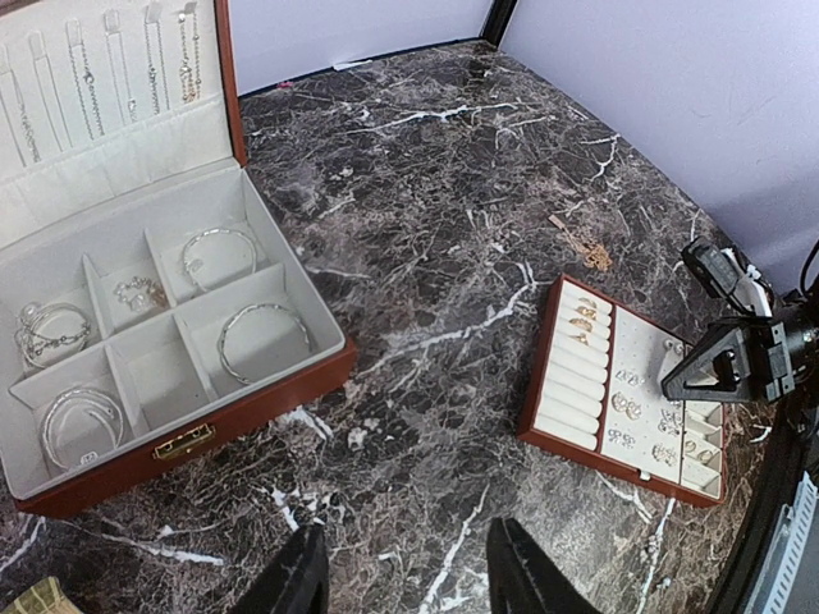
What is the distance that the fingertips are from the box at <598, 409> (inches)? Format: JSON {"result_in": 10.7}
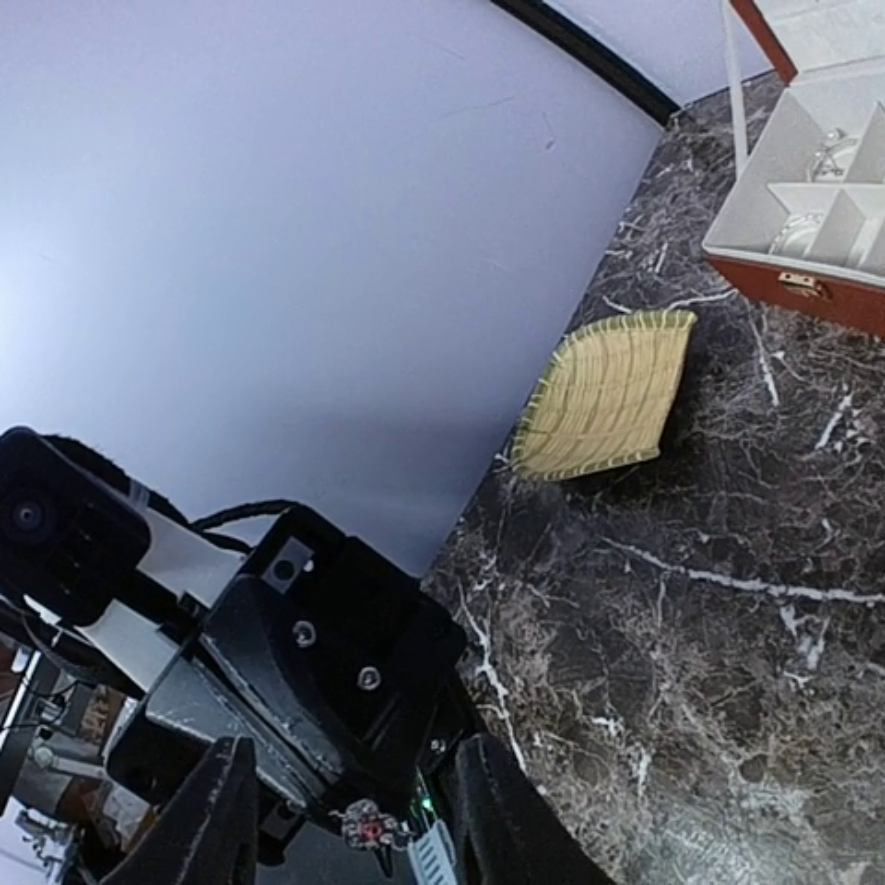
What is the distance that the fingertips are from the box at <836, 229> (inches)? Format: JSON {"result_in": 17.1}
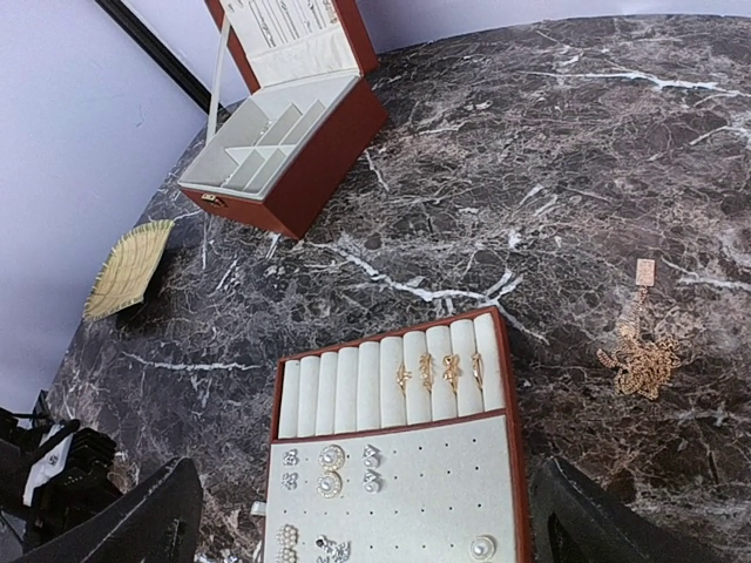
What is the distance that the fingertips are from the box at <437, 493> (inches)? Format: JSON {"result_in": 4.1}
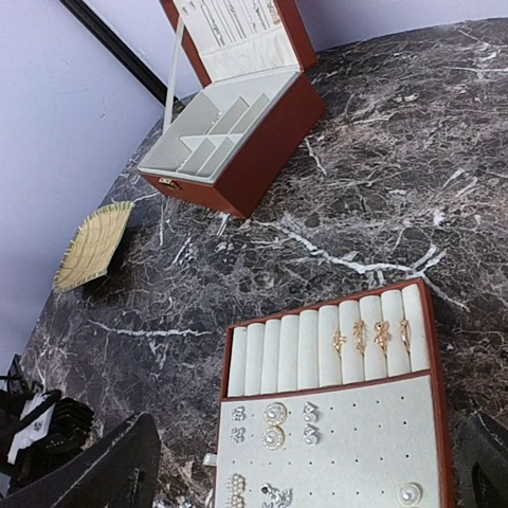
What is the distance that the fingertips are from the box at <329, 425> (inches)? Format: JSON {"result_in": 4.5}
